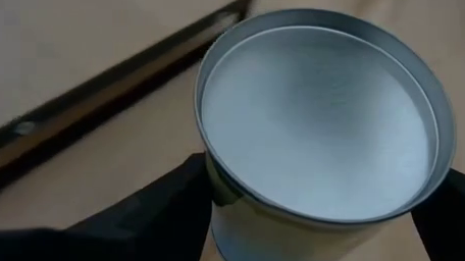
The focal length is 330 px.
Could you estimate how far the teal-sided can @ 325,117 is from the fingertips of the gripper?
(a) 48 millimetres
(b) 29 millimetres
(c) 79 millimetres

(b)

